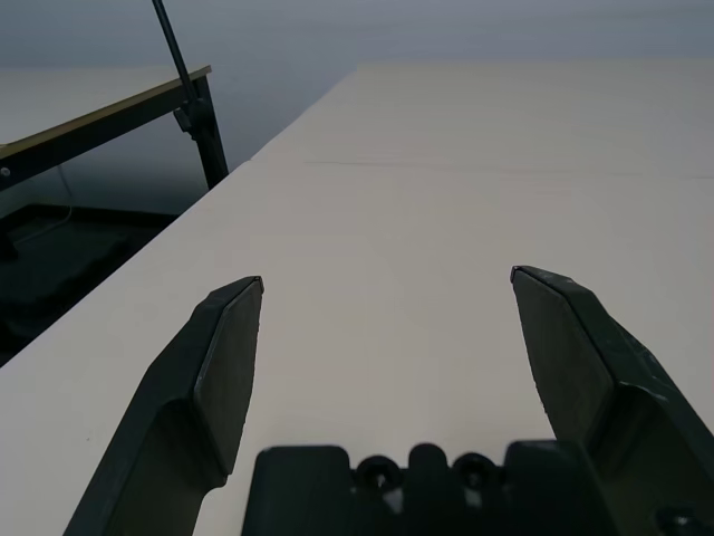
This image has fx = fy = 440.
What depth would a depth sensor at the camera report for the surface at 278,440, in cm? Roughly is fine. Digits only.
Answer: 21
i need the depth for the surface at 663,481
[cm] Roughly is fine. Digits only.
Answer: 7
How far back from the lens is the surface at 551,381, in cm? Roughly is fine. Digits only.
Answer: 10
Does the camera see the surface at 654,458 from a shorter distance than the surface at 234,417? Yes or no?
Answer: Yes
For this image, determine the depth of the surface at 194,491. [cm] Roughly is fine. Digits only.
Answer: 8
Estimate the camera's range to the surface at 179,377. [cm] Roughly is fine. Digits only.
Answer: 8
